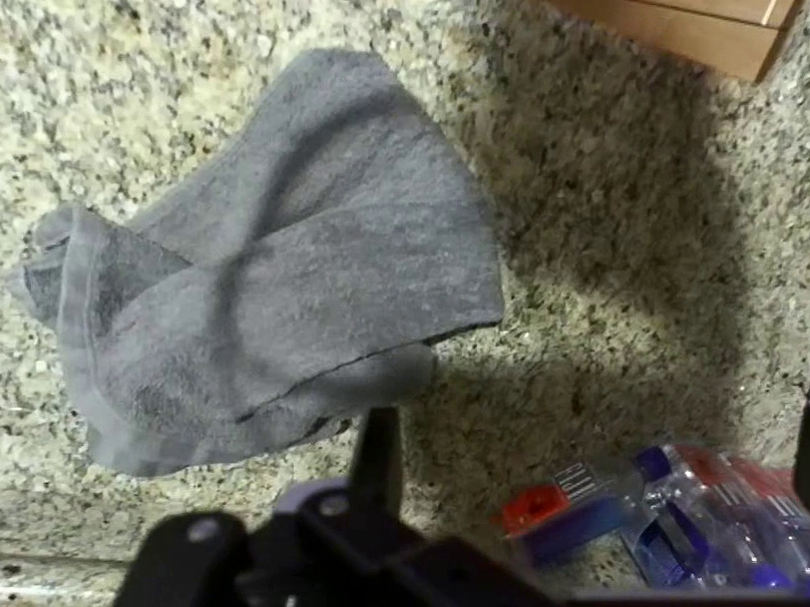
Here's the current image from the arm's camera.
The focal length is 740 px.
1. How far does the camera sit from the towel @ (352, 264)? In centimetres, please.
47.8 centimetres
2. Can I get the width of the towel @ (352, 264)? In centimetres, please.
20.7 centimetres
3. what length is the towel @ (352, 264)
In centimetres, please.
30.8 centimetres
